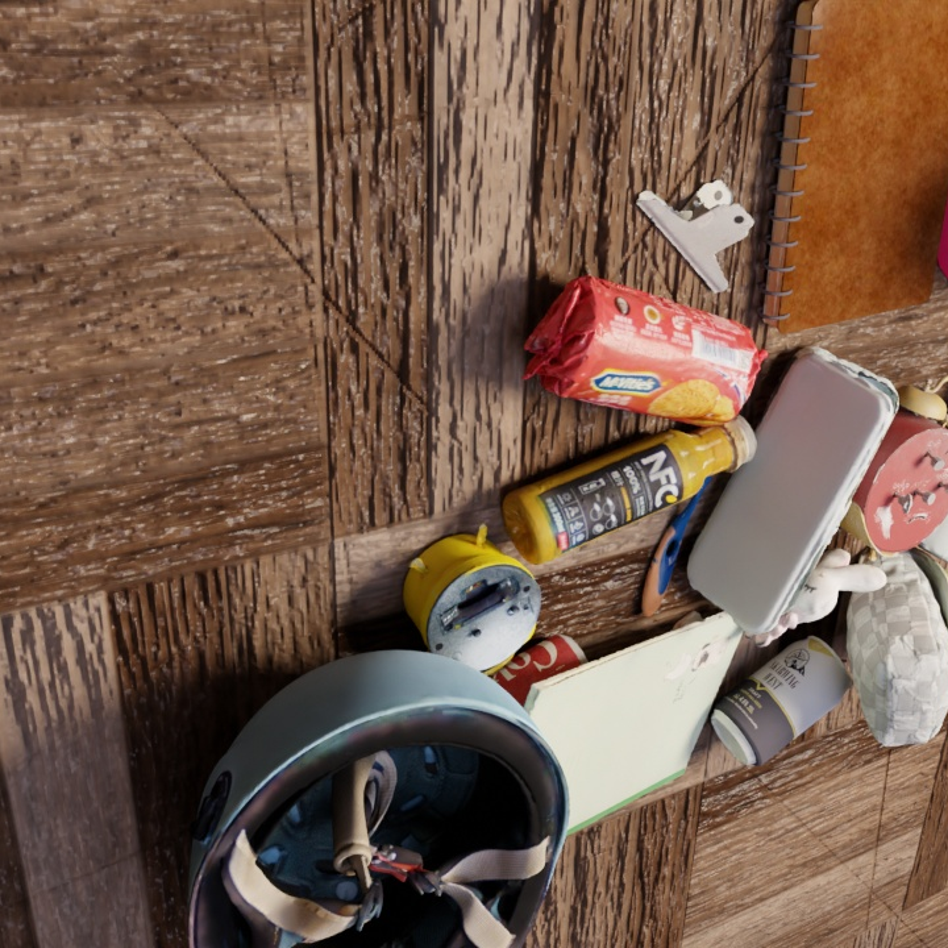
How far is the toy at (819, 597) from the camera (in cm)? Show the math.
Edge pixels: (752, 638), (884, 571)
Physical size across the line of sight ≈ 12.1 cm
Size in the image = √((884 − 752)² + (638 − 571)²) = 148 px
Focal length ≈ 1210 px
Depth = focal length × physical size ÷ size in the image = 1210 × 12.1 ÷ 148 = 98.9 cm
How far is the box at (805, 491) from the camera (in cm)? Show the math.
Edge pixels: (858, 366), (725, 613)
Physical size across the line of sight ≈ 20.6 cm
Size in the image = √((858 − 725)² + (613 − 366)²) = 281 px
Depth = focal length × physical size ÷ size in the image = 1210 × 20.6 ÷ 281 = 88.7 cm
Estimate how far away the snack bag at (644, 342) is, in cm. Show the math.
Edge pixels: (536, 325), (753, 389)
Physical size across the line of sight ≈ 14.7 cm
Size in the image = √((753 − 536)² + (389 − 325)²) = 226 px
Depth = focal length × physical size ÷ size in the image = 1210 × 14.7 ÷ 226 = 78.7 cm
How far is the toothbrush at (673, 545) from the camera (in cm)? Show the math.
Edge pixels: (704, 480), (648, 616)
Physical size across the line of sight ≈ 11.2 cm
Size in the image = √((704 − 648)² + (616 − 480)²) = 147 px
Depth = focal length × physical size ÷ size in the image = 1210 × 11.2 ÷ 147 = 92.2 cm
